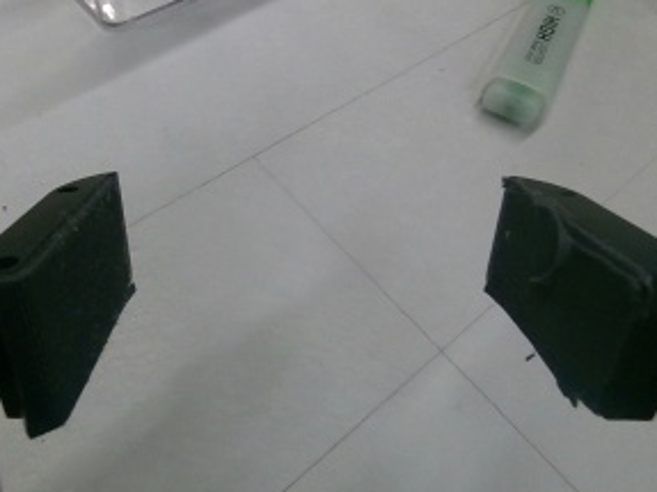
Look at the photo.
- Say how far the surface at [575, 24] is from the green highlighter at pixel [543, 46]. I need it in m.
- Close to 0.029 meters.
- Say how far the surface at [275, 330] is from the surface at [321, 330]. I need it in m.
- Close to 0.014 meters.
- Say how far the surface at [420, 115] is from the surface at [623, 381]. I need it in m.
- Close to 0.142 meters.
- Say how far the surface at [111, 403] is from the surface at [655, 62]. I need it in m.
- Close to 0.263 meters.
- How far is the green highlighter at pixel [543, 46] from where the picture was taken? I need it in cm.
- Close to 20.9 centimeters.
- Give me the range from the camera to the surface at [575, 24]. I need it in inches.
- It's roughly 8.9 inches from the lens.
